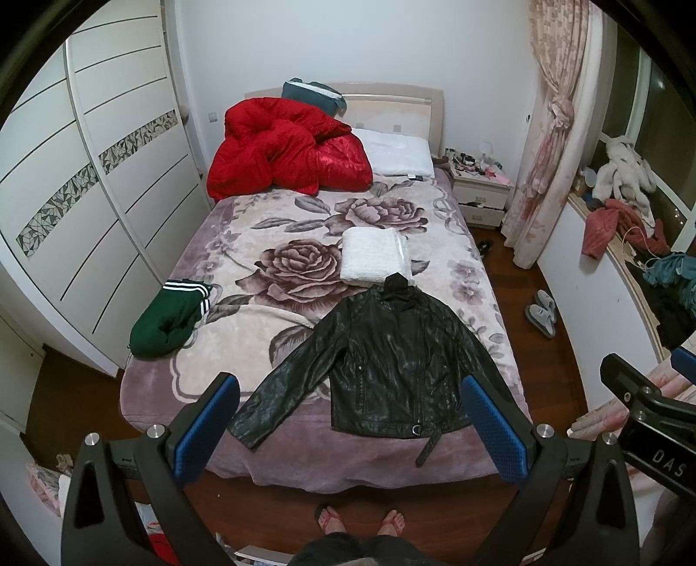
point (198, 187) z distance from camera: 1.79 m
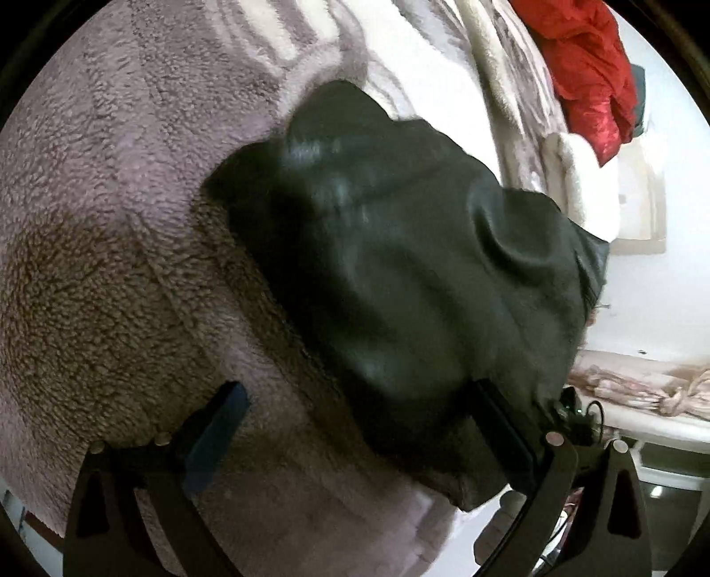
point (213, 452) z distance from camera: 0.07 m
